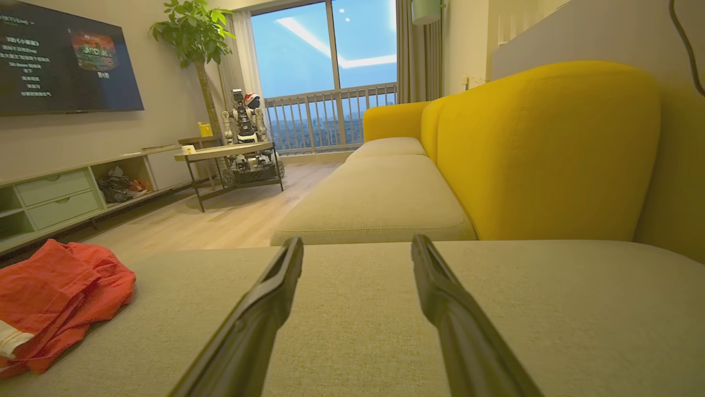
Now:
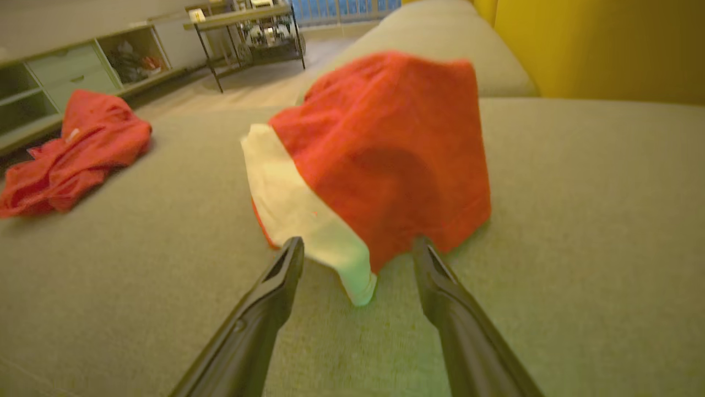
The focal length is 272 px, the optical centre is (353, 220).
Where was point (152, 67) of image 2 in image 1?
[138, 189]
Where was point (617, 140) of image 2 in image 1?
[526, 290]
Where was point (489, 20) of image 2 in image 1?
[434, 157]
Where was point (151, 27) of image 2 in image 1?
[144, 156]
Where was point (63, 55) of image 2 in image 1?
[53, 179]
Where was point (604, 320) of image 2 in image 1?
out of view
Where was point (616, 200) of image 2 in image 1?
[525, 355]
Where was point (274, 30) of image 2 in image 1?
[257, 158]
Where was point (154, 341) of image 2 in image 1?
out of view
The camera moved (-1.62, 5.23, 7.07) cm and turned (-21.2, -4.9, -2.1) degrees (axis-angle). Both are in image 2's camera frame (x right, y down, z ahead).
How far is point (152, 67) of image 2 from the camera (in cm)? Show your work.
Match in image 1: (138, 189)
Lens distortion: small
Corrected for the turn = (138, 189) rotated by (21.2, 4.9, 2.1) degrees = (154, 75)
Disparity in y = 75 - 67 = 8 px, too small to triangulate
Estimated depth ≈ 212.6 cm
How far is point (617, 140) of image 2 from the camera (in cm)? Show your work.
Match in image 1: (526, 290)
Lens distortion: too large to triangulate
Estimated depth ≈ 26.3 cm
